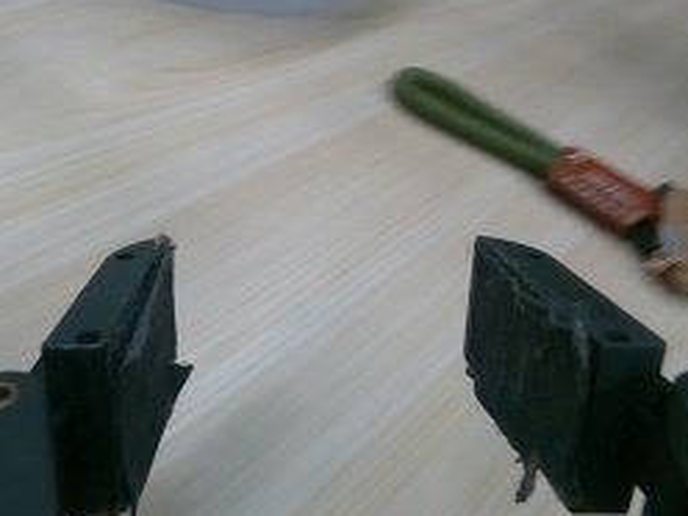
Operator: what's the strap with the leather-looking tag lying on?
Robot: a pale wood-grain surface
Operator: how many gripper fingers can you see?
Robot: two
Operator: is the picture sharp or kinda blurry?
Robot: kinda blurry
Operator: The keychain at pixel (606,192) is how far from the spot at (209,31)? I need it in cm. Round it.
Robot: 16
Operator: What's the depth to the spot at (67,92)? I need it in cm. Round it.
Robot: 18
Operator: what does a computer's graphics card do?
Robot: it handles drawing images and video so they can be shown on the screen.
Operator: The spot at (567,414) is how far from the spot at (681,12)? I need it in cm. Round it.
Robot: 38
